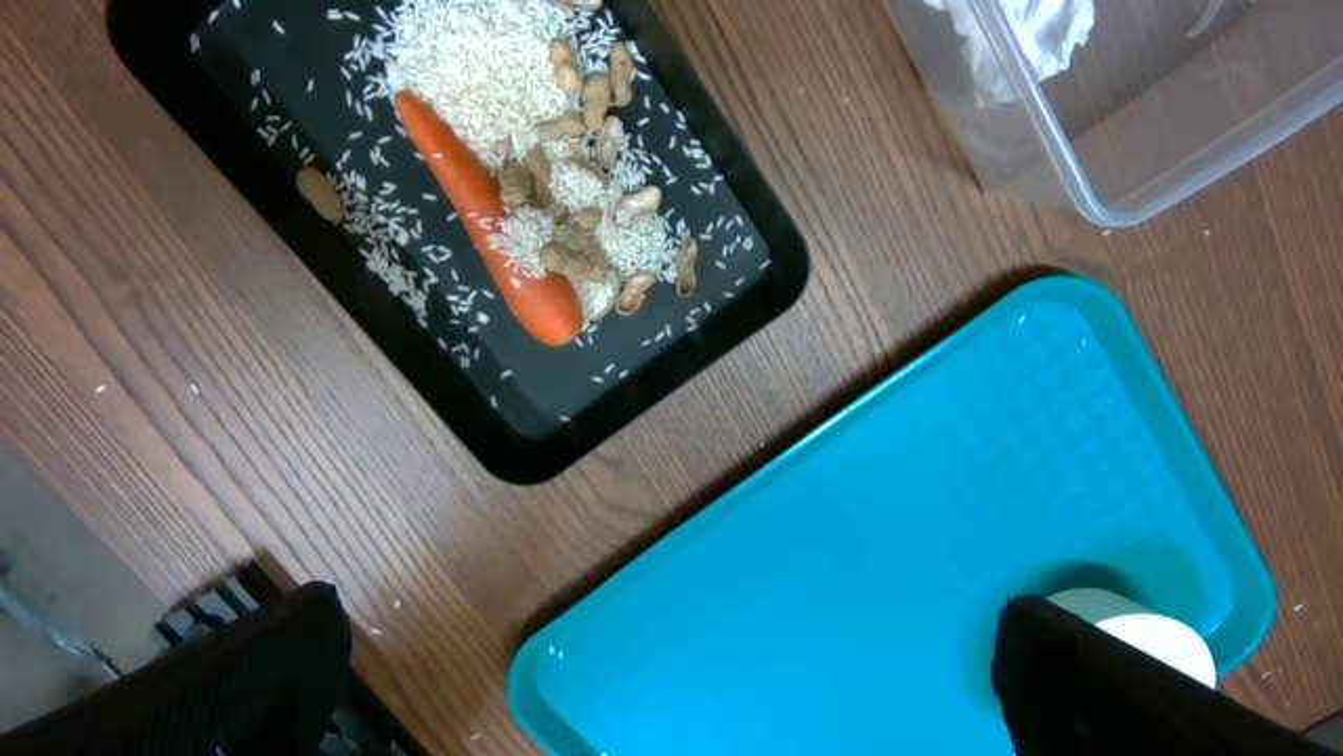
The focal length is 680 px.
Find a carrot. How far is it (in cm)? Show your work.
Location: (542, 297)
Edge pixels: (394, 100), (572, 339)
Span in the image = √((572 − 394)² + (339 − 100)²) = 298 px
True span ≈ 13.6 cm
Depth = focal length × true span ÷ span in the image = 680 × 13.6 ÷ 298 = 31.0 cm
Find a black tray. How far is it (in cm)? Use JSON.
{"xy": [534, 402], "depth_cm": 36.3}
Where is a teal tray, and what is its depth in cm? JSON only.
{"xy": [1010, 479], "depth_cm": 39.9}
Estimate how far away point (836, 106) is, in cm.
33.7
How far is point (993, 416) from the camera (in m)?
0.387
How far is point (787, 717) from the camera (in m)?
0.433
